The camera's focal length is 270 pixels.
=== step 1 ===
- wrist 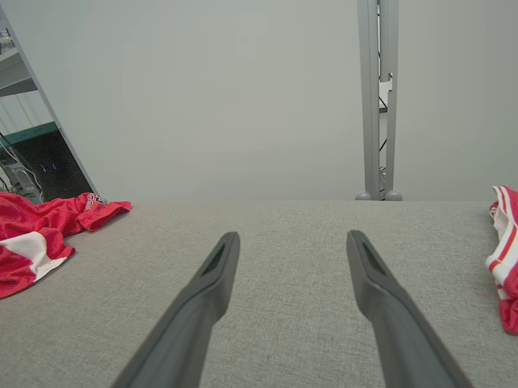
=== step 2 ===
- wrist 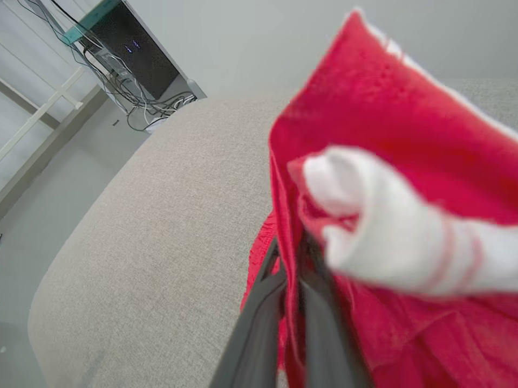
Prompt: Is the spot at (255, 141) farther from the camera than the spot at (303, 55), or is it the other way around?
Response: spot at (303, 55)

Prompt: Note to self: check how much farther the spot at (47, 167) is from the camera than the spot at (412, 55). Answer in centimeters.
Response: 131.1

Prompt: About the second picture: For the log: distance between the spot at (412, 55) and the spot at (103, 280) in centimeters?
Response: 64.1

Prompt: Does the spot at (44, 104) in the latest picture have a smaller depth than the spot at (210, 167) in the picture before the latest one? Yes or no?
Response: no

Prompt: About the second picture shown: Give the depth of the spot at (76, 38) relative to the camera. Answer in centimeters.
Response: 127.5

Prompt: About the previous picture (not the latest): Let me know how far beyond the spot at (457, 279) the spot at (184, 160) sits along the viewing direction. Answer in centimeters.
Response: 64.9

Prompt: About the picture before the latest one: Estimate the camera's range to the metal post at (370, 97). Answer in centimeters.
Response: 56.0

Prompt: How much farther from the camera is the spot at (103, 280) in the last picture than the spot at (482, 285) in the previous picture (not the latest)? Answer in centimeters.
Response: 14.8

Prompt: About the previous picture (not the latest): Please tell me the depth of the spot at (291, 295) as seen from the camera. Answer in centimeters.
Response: 21.8

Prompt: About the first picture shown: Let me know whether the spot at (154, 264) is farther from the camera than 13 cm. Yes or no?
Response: yes

